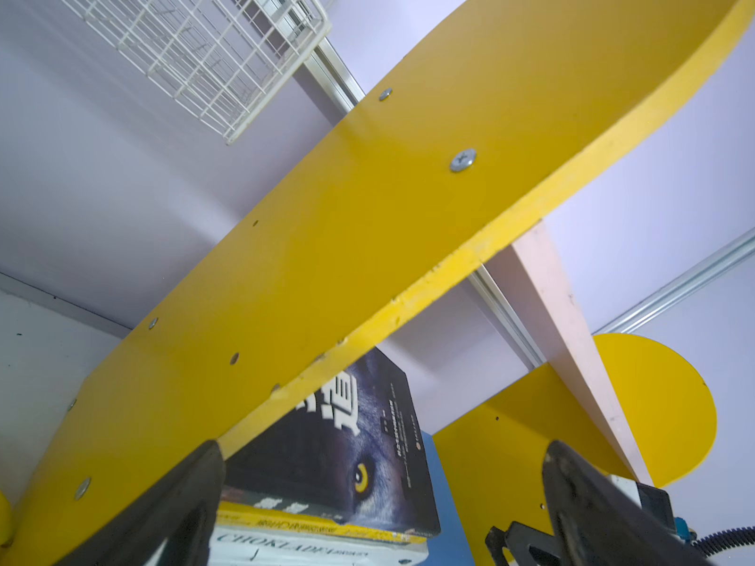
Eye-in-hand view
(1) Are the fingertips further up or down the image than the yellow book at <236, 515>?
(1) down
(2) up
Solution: (2)
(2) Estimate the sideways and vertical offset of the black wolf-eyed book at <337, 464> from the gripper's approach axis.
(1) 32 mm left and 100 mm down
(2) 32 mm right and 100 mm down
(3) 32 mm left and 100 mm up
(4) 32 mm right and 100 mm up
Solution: (1)
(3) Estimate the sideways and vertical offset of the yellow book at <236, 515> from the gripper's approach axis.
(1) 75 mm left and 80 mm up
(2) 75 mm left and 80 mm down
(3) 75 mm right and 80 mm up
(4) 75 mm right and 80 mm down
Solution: (2)
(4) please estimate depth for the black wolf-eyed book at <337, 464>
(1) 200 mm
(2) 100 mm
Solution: (1)
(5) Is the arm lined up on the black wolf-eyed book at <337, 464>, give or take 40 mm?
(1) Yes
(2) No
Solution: (2)
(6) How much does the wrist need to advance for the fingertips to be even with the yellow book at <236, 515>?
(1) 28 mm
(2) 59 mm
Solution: (1)
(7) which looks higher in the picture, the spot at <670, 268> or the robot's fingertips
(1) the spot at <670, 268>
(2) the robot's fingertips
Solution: (1)
